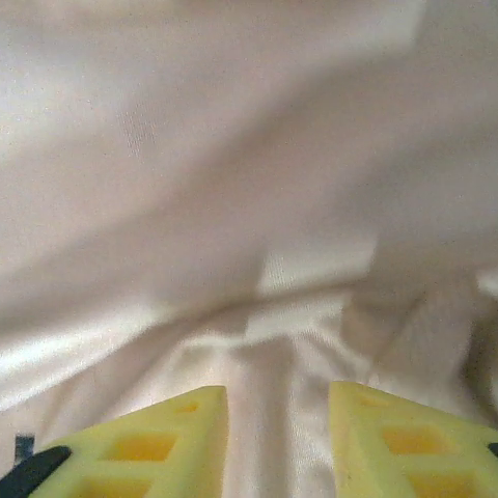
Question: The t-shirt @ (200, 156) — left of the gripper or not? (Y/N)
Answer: Y

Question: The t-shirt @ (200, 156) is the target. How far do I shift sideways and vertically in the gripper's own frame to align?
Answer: left: 2 cm and up: 5 cm

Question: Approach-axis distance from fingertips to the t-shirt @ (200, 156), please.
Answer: approximately 3 cm

